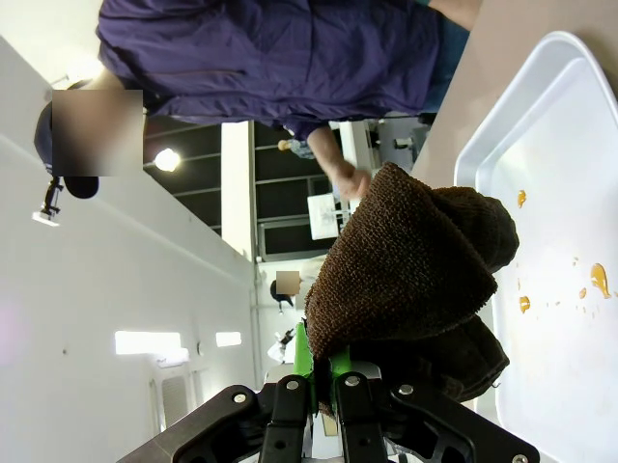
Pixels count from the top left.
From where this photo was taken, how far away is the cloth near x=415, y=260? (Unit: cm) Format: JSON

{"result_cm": 11}

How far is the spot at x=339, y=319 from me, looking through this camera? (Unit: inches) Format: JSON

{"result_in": 4}

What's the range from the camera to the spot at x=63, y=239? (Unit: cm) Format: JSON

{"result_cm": 183}

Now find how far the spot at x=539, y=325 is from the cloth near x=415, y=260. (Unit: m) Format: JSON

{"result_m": 0.27}

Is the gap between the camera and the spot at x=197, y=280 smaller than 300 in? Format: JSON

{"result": true}

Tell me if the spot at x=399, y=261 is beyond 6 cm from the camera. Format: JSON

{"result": true}

